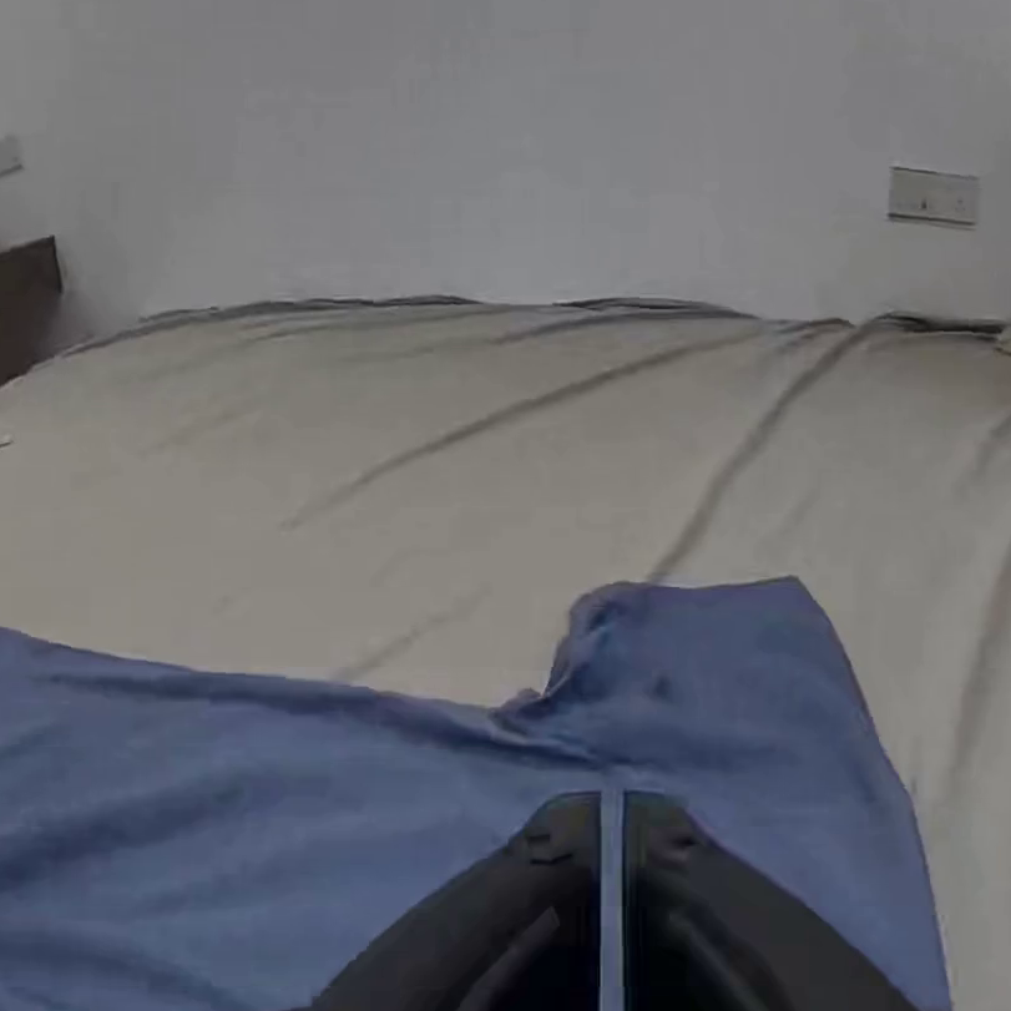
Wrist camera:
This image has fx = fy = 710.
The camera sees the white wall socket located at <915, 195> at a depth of 116.5 centimeters.
